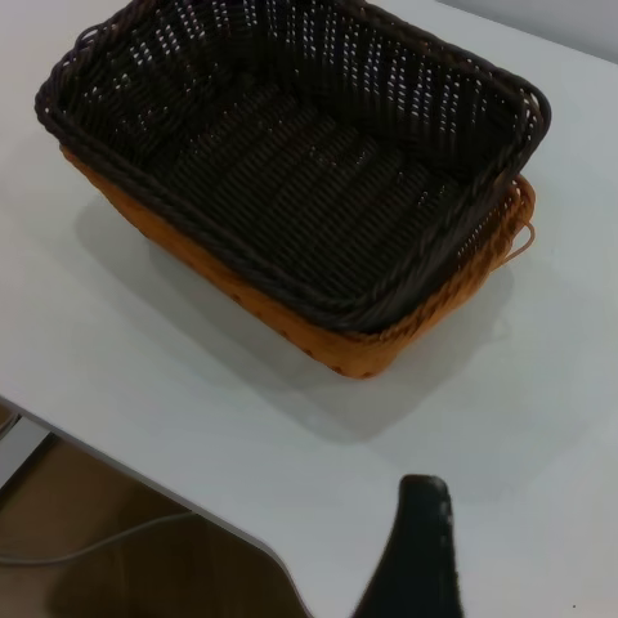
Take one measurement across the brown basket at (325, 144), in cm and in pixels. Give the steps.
Actual span ≈ 30.3 cm
Edge pixels: (83, 33), (488, 236)
Span in the image = √((488 - 83)² + (236 - 33)²) = 453 px
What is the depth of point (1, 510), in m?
1.187
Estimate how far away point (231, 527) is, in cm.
47.5
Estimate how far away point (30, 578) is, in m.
1.133
